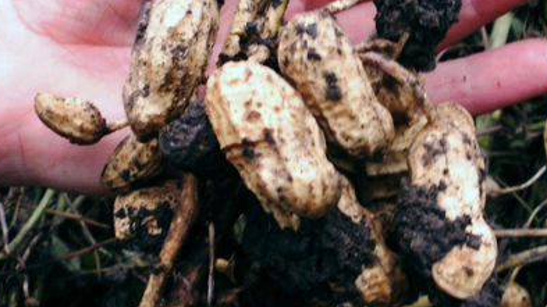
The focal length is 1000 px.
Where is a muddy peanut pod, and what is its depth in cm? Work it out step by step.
Position in the image: (447, 204)
Endpoints: (440, 104), (455, 297)
Apparent size = √((455 − 440)² + (297 − 104)²) = 194 px
Real size ≈ 5.0 cm
Distance from the camera = focal length × real size ÷ apparent size = 1000 × 5.0 ÷ 194 = 25.8 cm
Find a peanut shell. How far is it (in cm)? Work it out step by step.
Position in the image: (272, 142)
Endpoints: (223, 64), (319, 216)
Apparent size = √((319 − 223)² + (216 − 64)²) = 180 px
Real size ≈ 4.3 cm
Distance from the camera = focal length × real size ÷ apparent size = 1000 × 4.3 ÷ 180 = 23.9 cm
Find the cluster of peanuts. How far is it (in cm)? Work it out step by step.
Position in the image: (298, 138)
Endpoints: (39, 96), (482, 204)
Apparent size = √((482 − 39)² + (204 − 96)²) = 456 px
Real size ≈ 11.7 cm
Distance from the camera = focal length × real size ÷ apparent size = 1000 × 11.7 ÷ 456 = 25.7 cm
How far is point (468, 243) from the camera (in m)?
0.253
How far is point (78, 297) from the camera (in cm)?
37.3
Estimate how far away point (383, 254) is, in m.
0.268
